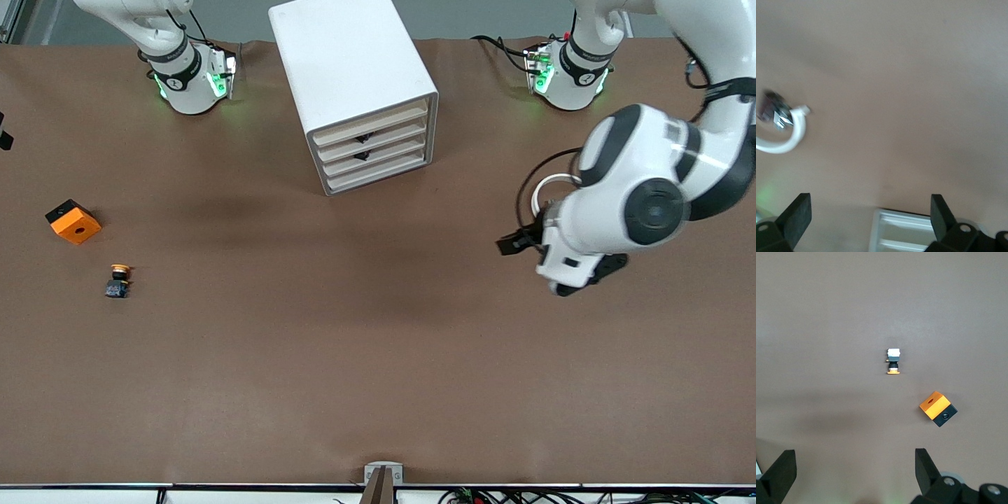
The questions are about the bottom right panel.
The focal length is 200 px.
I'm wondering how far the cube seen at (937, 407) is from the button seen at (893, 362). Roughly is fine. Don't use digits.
One hundred eighty-three millimetres.
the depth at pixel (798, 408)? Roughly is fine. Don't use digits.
Six hundred forty-eight millimetres.
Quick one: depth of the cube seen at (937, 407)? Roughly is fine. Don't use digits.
Five hundred eighty-six millimetres.
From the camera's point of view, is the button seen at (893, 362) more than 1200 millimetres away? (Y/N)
N.
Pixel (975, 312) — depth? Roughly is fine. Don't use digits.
Six hundred thirty-four millimetres.
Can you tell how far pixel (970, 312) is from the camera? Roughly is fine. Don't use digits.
Six hundred thirty-four millimetres.
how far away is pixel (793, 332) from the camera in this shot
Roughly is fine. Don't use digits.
Six hundred twenty millimetres.
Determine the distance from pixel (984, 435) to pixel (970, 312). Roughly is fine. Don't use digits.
Three hundred ninety-five millimetres.
